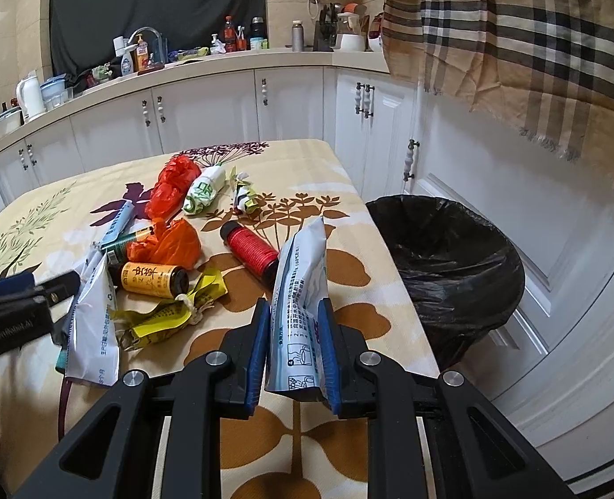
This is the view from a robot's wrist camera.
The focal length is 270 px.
From the spot at (306, 66), how far is the black-lined bin near (492, 228)?
98.5 cm
From the white-and-blue pouch near (303, 255), how far is the spot at (262, 122)?
111.5 cm
From the spot at (338, 391), how far is the spot at (88, 138)?
137.0 cm
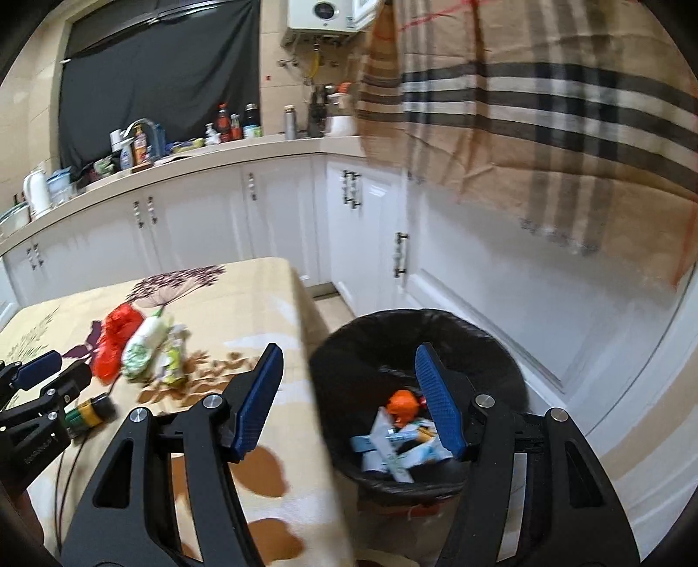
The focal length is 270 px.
From the spot at (295, 367), how far is the black plastic bag near (349, 349)?
16.7 cm
From the spot at (412, 427), how far is the spot at (361, 124)?
54.1 cm
From the spot at (542, 124), how far is the spot at (278, 142)?
95.5 cm
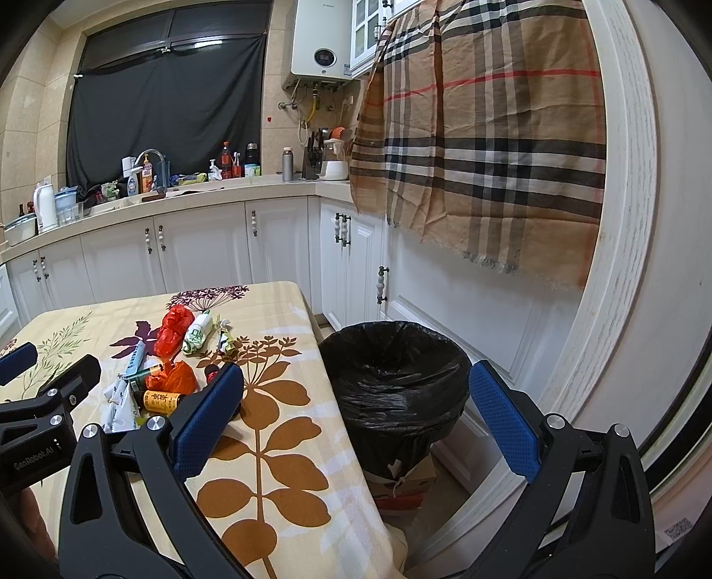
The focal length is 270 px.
From the plaid cloth near (486, 133), how far is the spot at (417, 446)?
48.1 cm
From the black liner near (395, 383), how far is the cardboard box near (407, 483)?
23.9 cm
From the spot at (539, 419), how far is the spot at (443, 277)?
54.5 cm
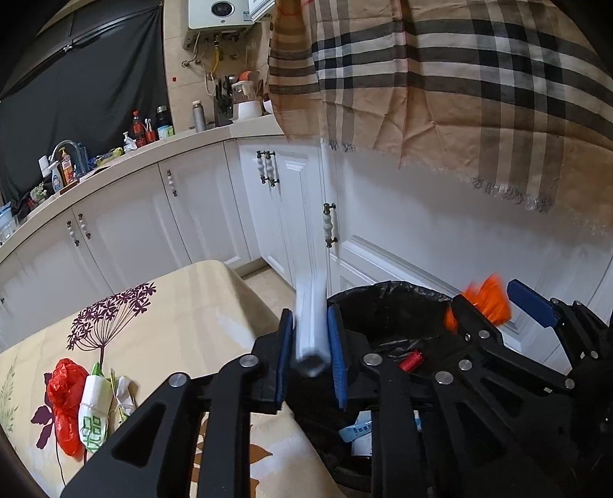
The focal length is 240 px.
From the bin near (387, 302), how far is the spot at (439, 310)?
7.9 cm
From the desk near (199, 302), how far is the white cabinets near (191, 214)?
84.1 cm
From the pale rolled tube near (312, 325), how far is the spot at (275, 274)?
113.9 cm
